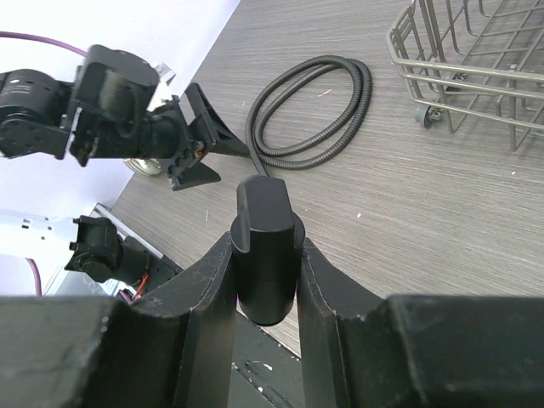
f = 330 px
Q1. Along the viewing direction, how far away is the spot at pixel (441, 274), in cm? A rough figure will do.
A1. Approx. 35 cm.

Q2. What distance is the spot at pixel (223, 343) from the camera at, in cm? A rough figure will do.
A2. Approx. 9 cm.

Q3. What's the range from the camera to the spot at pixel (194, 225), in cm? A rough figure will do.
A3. Approx. 60 cm.

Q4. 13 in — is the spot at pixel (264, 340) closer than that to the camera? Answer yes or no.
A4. No.

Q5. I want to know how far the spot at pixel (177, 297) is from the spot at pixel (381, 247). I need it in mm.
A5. Approx. 355 mm.

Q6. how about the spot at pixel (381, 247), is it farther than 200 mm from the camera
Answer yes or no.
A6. Yes.

